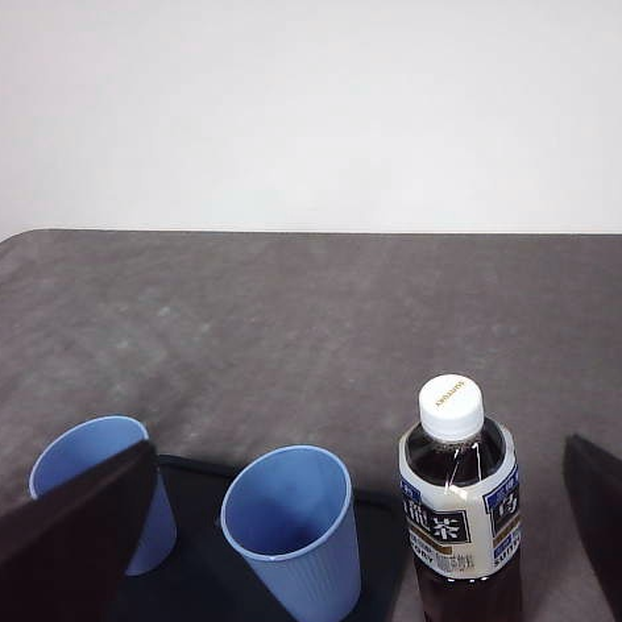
- How far left or right, up or down, and forward or back must the fingertips move to reach the bottle at (459, 471)?
- right 47 mm, down 103 mm, forward 136 mm
- how much left or right till im lined up with the tray at (204, 589)
- left 115 mm
- Relative to the gripper, where exactly is the blue cup at (286, 513): left/right, above/below, ahead/behind?
- left 52 mm, down 212 mm, forward 238 mm
